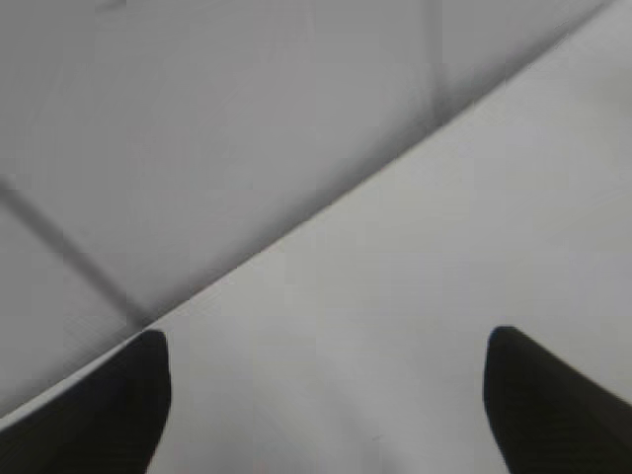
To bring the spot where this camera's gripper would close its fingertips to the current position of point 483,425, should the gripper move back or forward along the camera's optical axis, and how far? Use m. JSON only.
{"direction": "forward", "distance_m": 0.185}

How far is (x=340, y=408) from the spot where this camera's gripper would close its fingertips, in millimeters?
230

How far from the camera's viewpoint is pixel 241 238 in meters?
0.423

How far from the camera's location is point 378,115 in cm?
44.4

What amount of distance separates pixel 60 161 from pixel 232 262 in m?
0.171

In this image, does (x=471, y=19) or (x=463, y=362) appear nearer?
(x=463, y=362)

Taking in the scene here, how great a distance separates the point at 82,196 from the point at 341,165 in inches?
8.68

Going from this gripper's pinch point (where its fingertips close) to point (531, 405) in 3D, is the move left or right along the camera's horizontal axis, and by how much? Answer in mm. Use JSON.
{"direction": "right", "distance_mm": 39}

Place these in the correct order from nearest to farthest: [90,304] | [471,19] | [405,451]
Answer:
1. [405,451]
2. [90,304]
3. [471,19]

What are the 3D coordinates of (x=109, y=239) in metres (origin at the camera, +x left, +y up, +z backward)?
(0.148, -0.013, -0.350)

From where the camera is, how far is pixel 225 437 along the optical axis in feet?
1.098

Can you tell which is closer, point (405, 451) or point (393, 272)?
point (405, 451)

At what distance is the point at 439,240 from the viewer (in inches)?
15.92

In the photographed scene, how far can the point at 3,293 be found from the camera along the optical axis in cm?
32.8

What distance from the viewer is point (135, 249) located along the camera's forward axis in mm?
367

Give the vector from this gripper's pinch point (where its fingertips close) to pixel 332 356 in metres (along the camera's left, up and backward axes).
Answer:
(-0.009, -0.065, -0.237)

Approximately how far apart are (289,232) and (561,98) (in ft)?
0.992

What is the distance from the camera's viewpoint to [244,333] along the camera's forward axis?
38.6cm

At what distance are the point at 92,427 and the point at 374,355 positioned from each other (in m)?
0.285

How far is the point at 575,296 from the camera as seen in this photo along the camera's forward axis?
34.7 cm

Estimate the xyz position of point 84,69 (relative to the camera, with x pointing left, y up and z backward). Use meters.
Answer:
(0.134, 0.088, -0.284)

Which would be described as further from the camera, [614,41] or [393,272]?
[614,41]

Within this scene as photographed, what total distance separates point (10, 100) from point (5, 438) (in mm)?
250

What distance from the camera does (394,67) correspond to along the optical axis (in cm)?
42.6

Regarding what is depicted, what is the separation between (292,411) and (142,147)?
20.7cm

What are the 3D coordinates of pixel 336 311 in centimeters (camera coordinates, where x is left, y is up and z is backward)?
(-1.6, -7.1, -38.1)

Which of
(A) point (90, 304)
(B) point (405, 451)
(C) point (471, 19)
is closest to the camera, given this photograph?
(B) point (405, 451)
